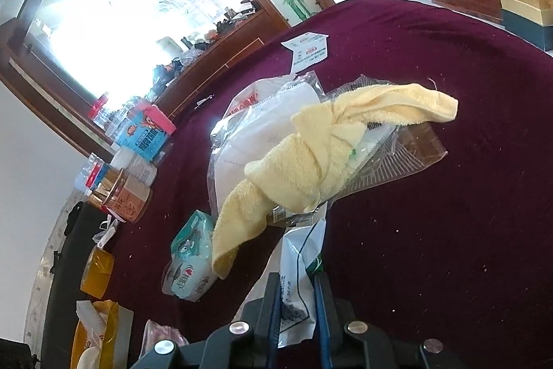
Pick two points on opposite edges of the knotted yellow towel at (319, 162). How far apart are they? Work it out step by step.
Physical span ≈ 4.4 cm
Edge pixels: (295, 128), (339, 190)
Span in pixels = √((339 − 295)² + (190 − 128)²) = 76 px
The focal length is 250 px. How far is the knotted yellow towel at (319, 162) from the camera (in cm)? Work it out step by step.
Depth = focal length × physical span ÷ span in pixels = 250 × 4.4 ÷ 76 = 14.5 cm
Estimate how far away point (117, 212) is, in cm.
37.6
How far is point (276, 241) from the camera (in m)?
0.171
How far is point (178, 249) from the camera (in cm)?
21.5
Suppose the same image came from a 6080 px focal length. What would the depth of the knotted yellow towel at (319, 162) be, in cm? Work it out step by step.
Depth = focal length × physical span ÷ span in pixels = 6080 × 4.4 ÷ 76 = 352.0 cm
